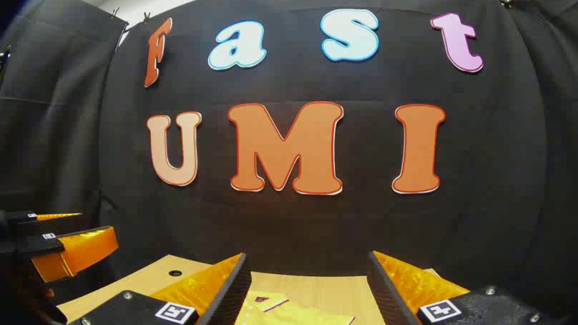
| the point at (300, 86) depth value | 655 mm |
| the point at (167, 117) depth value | 755 mm |
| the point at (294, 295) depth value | 599 mm |
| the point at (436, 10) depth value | 539 mm |
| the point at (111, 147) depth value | 702 mm |
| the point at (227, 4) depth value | 706 mm |
